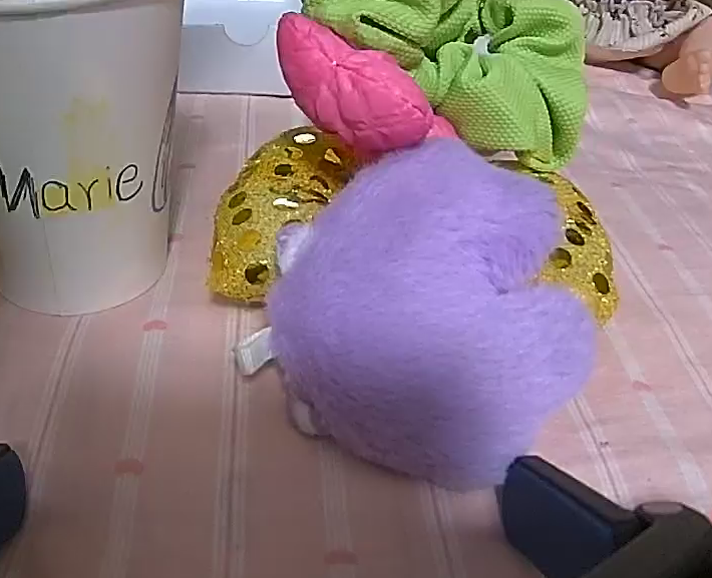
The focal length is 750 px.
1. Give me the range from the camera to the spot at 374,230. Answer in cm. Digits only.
16
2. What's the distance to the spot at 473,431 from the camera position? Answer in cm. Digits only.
15
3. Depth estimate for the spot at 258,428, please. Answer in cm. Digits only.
17
